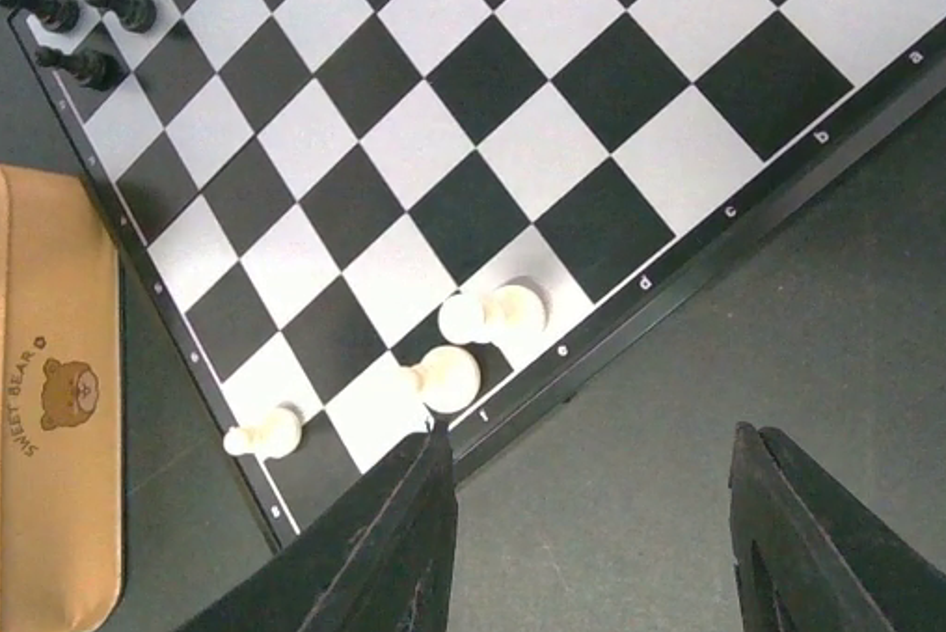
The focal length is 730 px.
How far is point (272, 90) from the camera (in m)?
0.262
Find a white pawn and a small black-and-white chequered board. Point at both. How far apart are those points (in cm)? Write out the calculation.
White pawn: pixel (274, 437), depth ≈ 24.2 cm
Small black-and-white chequered board: pixel (552, 27), depth ≈ 22.8 cm
Difference across the image ≈ 16.2 cm
Depth difference = 24.2 - 22.8 = 1.4 cm
Straight-line distance = √(difference across the image² + depth difference²) = √(16.2² + 1.4²) = 16.3 cm
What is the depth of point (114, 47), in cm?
29.3
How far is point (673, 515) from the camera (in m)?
0.215
